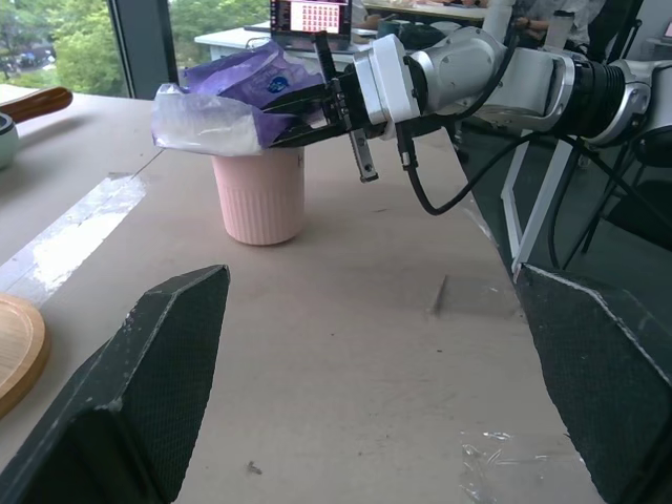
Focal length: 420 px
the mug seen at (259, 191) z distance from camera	33.5 centimetres.
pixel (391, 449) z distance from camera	22.3 centimetres.
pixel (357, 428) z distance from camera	23.1 centimetres.
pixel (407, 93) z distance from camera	25.2 centimetres.
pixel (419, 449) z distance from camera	22.4 centimetres.
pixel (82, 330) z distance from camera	27.3 centimetres.
